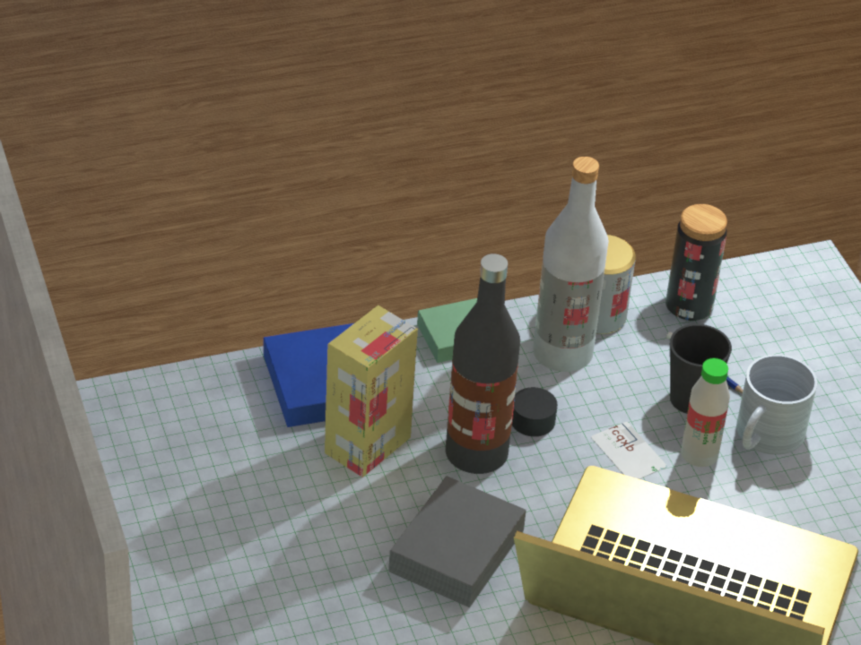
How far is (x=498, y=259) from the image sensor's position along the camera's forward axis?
2619 mm

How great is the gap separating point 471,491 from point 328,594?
21.0 cm

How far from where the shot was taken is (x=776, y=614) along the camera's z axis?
239.5 centimetres

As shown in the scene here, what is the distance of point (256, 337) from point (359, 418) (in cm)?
147.1

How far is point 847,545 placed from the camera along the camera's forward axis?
8.928 ft

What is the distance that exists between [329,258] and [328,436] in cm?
157.7

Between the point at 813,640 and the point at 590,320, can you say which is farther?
the point at 590,320

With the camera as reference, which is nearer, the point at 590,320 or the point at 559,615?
the point at 559,615

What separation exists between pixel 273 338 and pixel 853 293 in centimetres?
76.3

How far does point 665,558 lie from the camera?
8.830 feet

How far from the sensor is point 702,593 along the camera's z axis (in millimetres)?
2412

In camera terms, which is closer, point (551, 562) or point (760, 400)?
point (551, 562)

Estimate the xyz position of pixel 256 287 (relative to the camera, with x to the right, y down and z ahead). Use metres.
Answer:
(-0.314, -0.064, 4.265)

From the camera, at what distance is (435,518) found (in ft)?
8.808

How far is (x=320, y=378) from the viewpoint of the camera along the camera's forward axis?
2849 mm

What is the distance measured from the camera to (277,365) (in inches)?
112.63

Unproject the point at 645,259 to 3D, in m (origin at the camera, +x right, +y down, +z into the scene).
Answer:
(0.399, -0.118, 4.376)

